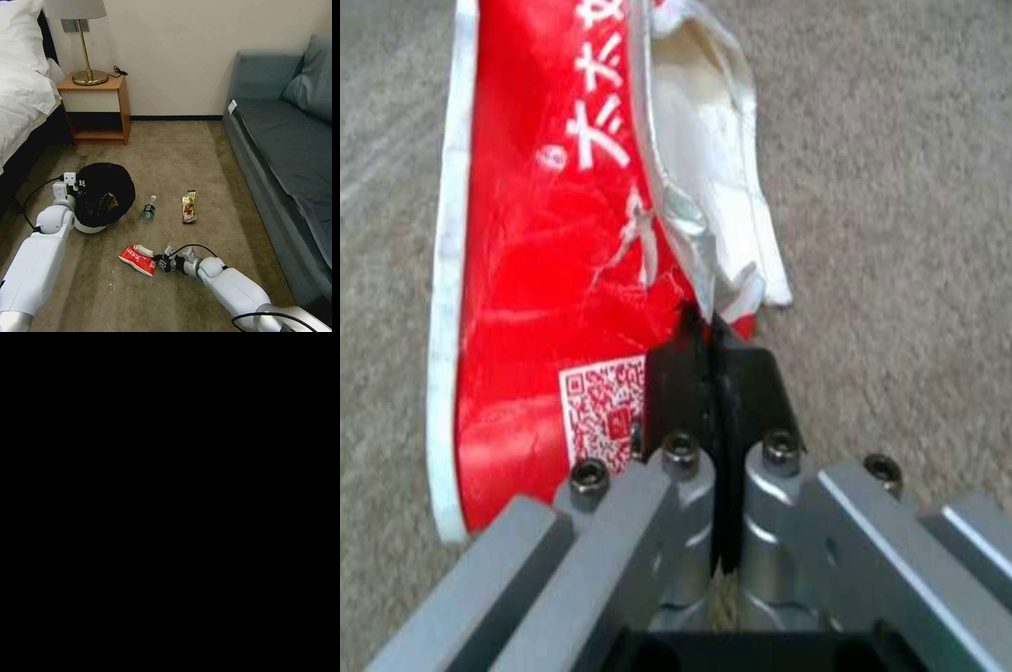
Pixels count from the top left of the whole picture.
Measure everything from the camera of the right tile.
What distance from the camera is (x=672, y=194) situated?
5.04 inches

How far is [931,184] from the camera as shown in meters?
0.16

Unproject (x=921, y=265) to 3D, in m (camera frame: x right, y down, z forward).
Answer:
(0.080, -0.017, 0.151)

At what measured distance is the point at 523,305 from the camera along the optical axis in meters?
0.13

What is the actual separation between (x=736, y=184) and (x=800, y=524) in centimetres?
9.8

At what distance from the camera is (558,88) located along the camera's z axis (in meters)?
0.16

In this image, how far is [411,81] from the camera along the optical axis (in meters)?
0.23

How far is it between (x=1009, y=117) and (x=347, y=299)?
25.8 centimetres

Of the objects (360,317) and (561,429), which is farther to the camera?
(360,317)

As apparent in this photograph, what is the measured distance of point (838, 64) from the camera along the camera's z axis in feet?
0.65

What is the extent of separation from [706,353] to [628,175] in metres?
0.05

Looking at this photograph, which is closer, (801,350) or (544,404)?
(544,404)

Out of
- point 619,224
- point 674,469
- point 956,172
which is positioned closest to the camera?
point 674,469

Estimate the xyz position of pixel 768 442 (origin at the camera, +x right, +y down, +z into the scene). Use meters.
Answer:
(0.019, 0.016, 0.092)

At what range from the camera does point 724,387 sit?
0.360 ft

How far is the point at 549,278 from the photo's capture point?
13.2 cm

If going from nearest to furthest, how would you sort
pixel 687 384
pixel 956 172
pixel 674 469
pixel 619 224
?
pixel 674 469 < pixel 687 384 < pixel 619 224 < pixel 956 172

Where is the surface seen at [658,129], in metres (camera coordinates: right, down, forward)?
(-0.006, -0.049, 0.144)

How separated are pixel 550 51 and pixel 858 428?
139 millimetres

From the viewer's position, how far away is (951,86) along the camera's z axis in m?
0.18

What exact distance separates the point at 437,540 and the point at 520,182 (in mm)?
85

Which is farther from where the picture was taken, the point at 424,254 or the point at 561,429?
the point at 424,254

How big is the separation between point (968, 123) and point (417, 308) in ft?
0.70
